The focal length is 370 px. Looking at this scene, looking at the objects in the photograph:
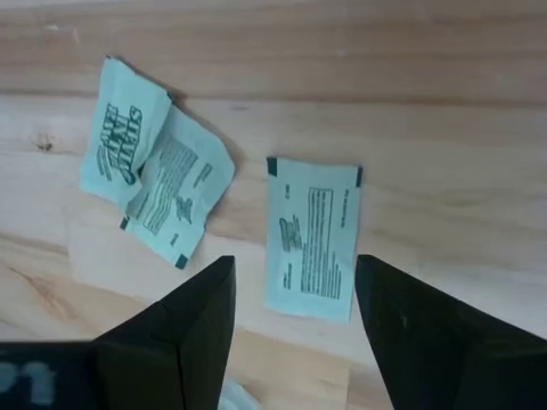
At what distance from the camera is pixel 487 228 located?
11.0 centimetres

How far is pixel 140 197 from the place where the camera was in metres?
0.15

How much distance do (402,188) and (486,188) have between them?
0.02 m

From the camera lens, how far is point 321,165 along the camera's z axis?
12.3cm

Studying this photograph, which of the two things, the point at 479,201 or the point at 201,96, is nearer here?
the point at 479,201

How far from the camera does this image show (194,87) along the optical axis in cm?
13.0

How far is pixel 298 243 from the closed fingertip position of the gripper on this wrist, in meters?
0.03

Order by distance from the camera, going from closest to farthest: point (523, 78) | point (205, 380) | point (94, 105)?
1. point (205, 380)
2. point (523, 78)
3. point (94, 105)

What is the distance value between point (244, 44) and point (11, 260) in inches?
7.43

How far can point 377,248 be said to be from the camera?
0.12 m

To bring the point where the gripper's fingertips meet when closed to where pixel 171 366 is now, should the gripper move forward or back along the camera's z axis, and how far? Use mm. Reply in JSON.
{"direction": "back", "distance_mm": 56}

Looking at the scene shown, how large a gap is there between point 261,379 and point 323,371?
0.03m

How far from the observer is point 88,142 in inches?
6.19

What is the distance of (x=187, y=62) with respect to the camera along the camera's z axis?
0.421 feet

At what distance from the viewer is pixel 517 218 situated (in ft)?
0.35

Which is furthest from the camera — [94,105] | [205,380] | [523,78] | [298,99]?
[94,105]

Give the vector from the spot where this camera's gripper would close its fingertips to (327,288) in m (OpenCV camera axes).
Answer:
(0.012, 0.011, 0.027)

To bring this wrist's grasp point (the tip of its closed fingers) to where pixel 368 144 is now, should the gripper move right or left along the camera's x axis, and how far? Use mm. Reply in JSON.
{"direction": "right", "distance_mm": 22}

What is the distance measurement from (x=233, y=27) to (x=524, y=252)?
0.11 meters

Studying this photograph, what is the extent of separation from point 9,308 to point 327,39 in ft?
0.81

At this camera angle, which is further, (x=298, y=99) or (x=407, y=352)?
(x=298, y=99)

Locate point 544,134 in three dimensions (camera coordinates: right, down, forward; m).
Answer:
(0.071, -0.018, 0.098)

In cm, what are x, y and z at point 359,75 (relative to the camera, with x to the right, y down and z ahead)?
(2.5, -3.8, 11.0)

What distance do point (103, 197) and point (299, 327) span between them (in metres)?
0.10

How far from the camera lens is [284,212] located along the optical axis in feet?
0.43

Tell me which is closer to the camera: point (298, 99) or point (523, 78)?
point (523, 78)

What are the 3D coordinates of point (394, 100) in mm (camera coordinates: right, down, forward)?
(35, -30, 108)
